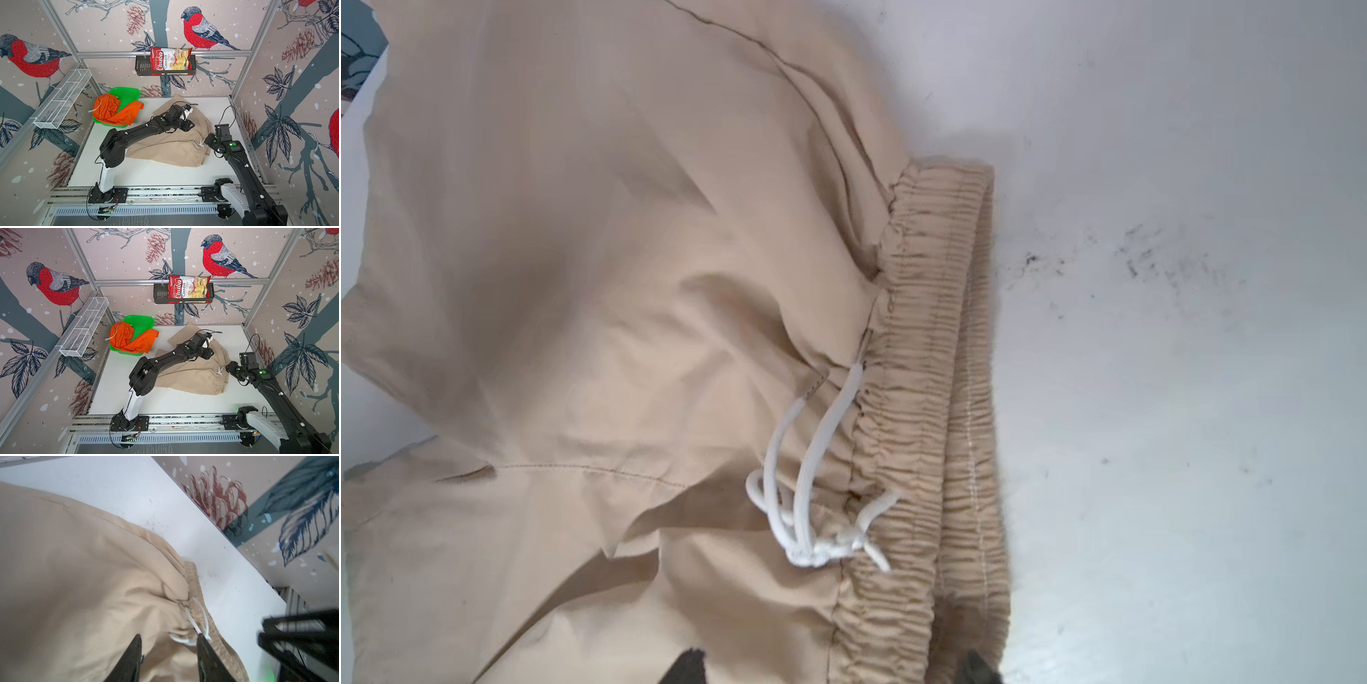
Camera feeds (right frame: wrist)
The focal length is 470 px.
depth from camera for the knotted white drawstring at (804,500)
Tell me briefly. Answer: 19 centimetres or so.
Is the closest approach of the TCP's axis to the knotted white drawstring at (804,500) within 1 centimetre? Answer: No.
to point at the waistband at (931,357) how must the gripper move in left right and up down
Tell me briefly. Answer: 4 centimetres right and 2 centimetres up in the tool frame.
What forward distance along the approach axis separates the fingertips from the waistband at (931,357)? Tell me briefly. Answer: 11 centimetres along the approach axis.
